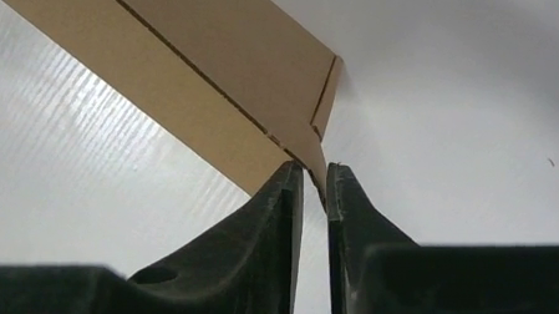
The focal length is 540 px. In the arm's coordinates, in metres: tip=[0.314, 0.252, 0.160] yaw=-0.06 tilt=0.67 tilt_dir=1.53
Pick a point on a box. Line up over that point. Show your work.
Box: at (123, 23)
Spot straight below the gripper: (330, 98)
Error right in the picture ≈ -0.056 m
Error up in the picture ≈ 0.041 m
Picture right, in the arm's axes = (cos(yaw), sin(yaw)) = (cos(-0.06), sin(-0.06)) = (0.998, -0.060)
Picture up, in the arm's axes = (-sin(yaw), cos(yaw)) = (0.060, 0.998)
Move = error right × picture right + error up × picture up = -0.056 × (0.998, -0.060) + 0.041 × (0.060, 0.998) = (-0.053, 0.044) m
Target = tip + move = (0.314, 0.252) + (-0.053, 0.044) = (0.261, 0.296) m
Length of the move = √((-0.053)² + 0.044²) = 0.069 m
Lined up before moving (within 0.02 m)? 0.069 ≥ 0.02, so no
